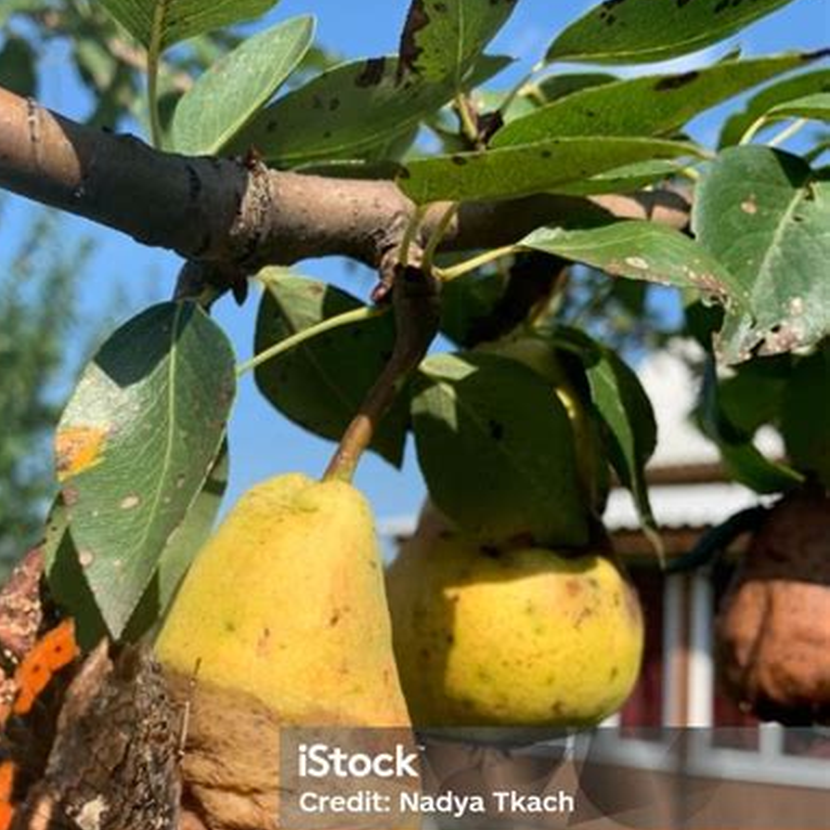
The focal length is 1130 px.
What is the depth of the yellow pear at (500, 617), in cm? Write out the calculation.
Opposite edges: (390, 617), (643, 617)
Actual size: about 4.9 cm
Apparent size = 643 - 390 = 253 px
Depth = focal length * actual size / apparent size = 1130 * 4.9 / 253 = 21.9 cm
